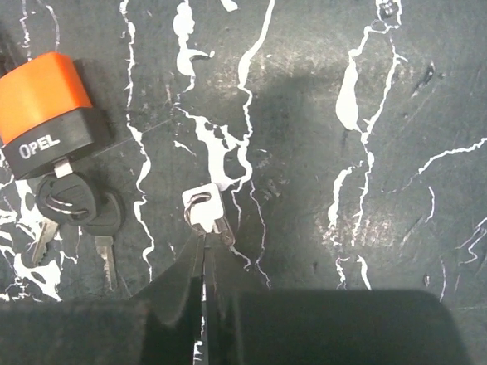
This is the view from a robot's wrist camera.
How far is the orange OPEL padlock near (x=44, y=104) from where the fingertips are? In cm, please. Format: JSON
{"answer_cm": 8}
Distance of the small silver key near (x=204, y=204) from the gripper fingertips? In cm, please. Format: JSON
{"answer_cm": 2}
